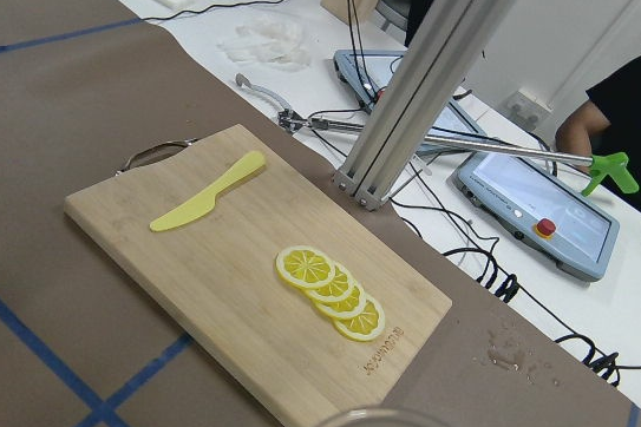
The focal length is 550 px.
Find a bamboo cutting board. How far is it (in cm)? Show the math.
Position in the image: (208, 269)
Edge pixels: (157, 163), (391, 386)
Size in pixels = √((391 - 157)² + (386 - 163)²) = 323 px
Real size ≈ 32.1 cm
Distance from the camera = focal length · real size / size in pixels = 550 · 32.1 / 323 = 54.7 cm
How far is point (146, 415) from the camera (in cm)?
40.9
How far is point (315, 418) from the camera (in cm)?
44.1
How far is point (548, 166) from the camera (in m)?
1.13
